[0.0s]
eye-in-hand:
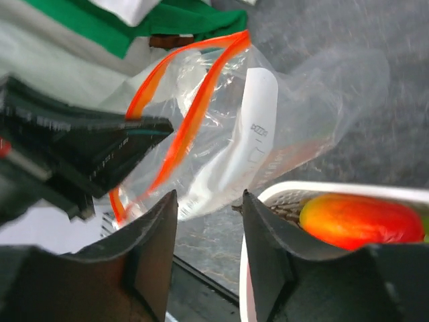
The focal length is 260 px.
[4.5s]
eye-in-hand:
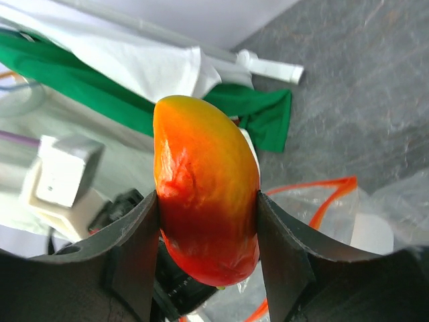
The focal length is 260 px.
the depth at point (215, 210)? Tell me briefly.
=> 124 millimetres from the camera.
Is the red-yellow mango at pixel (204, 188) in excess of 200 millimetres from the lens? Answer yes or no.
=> no
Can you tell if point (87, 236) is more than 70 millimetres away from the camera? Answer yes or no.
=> yes
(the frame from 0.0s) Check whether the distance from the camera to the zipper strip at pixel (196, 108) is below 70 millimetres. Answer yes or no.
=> no
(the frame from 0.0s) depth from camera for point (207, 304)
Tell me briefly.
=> Roughly 514 millimetres.
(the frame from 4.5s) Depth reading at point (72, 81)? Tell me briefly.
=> That's 275 millimetres.
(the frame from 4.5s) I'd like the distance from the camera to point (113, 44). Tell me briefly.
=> It's 287 millimetres away.
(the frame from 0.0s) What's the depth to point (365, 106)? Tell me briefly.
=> It's roughly 332 millimetres from the lens.
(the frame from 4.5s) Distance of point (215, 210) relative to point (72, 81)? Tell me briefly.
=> I'd say 238 millimetres.
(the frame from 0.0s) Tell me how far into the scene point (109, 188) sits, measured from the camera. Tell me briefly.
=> About 216 millimetres.
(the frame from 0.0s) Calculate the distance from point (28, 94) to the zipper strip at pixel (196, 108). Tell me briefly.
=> That's roughly 119 millimetres.
